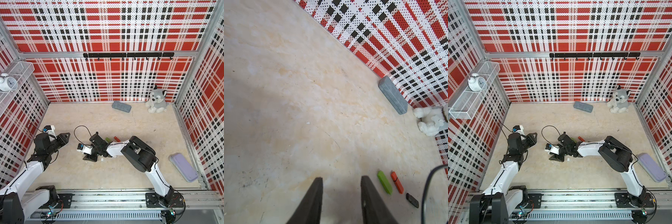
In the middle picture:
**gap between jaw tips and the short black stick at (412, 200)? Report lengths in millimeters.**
approx. 398 mm

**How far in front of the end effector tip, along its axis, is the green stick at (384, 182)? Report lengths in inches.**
approx. 5.9 in

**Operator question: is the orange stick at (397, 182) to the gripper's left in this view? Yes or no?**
no

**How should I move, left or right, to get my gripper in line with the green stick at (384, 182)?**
right

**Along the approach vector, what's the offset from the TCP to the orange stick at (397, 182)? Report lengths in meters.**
approx. 0.172 m

